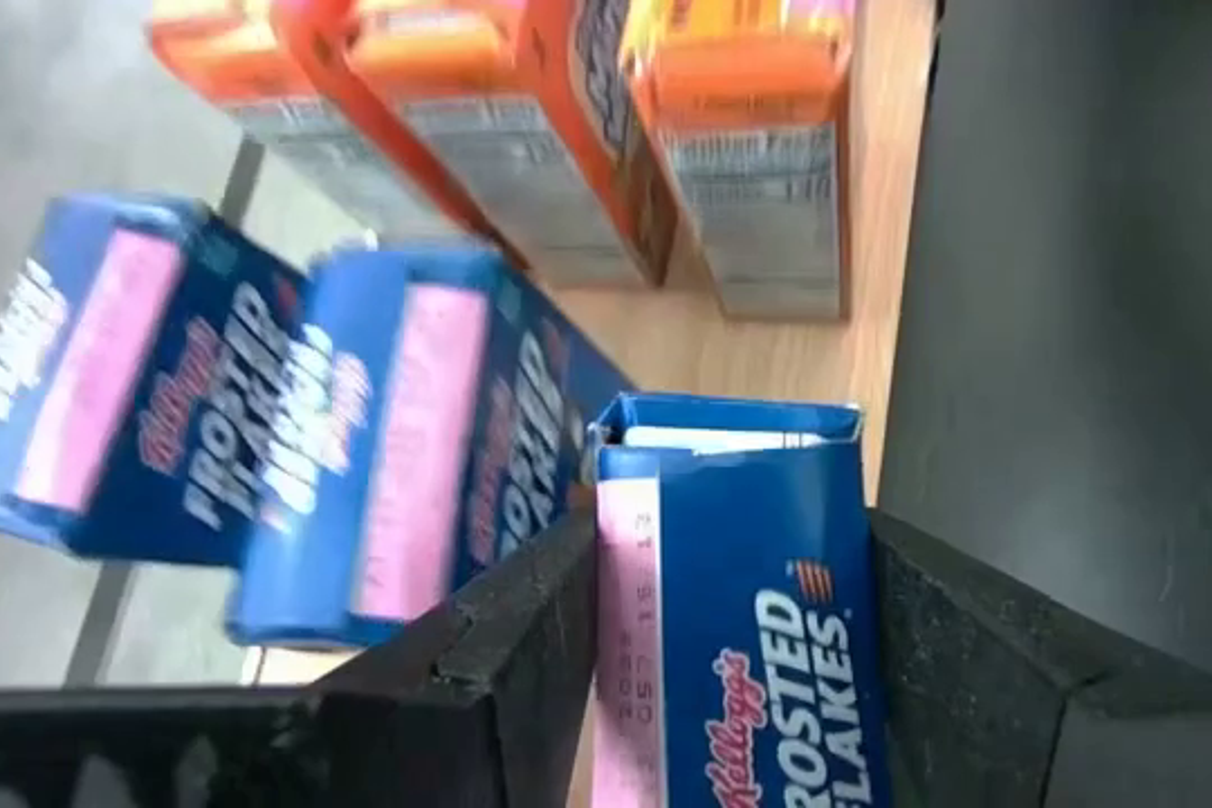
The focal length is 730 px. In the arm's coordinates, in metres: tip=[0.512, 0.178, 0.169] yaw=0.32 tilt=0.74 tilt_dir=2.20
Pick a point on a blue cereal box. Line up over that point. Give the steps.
Blue cereal box: at (737, 669)
Spot straight below the gripper: (729, 537)
Gap right in the image ≈ 0.003 m
Gap up in the image ≈ -0.019 m
Image right, in the arm's axes = (cos(yaw), sin(yaw)) = (cos(0.32), sin(0.32)) = (0.949, 0.315)
Image up, in the arm's axes = (-sin(yaw), cos(yaw)) = (-0.315, 0.949)
Move = gap right × image right + gap up × image up = 0.003 × (0.949, 0.315) + (-0.019) × (-0.315, 0.949) = (0.009, -0.017) m
Goal = tip + move = (0.512, 0.178) + (0.009, -0.017) = (0.521, 0.161) m
Length of the move = √(0.009² + (-0.017)²) = 0.019 m
Lined up already (within 0.02 m)? 0.019 < 0.02, so yes
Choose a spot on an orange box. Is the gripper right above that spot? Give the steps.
Orange box: at (732, 63)
Spot straight below the gripper: (729, 537)
Gap right in the image ≈ 0.004 m
Gap up in the image ≈ 0.082 m
Image right, in the arm's axes = (cos(yaw), sin(yaw)) = (cos(0.32), sin(0.32)) = (0.949, 0.315)
Image up, in the arm's axes = (-sin(yaw), cos(yaw)) = (-0.315, 0.949)
Move = gap right × image right + gap up × image up = 0.004 × (0.949, 0.315) + 0.082 × (-0.315, 0.949) = (-0.022, 0.079) m
Goal = tip + move = (0.512, 0.178) + (-0.022, 0.079) = (0.490, 0.257) m
Length of the move = √((-0.022)² + 0.079²) = 0.082 m
Lined up (within 0.02 m)? 0.082 ≥ 0.02, so no
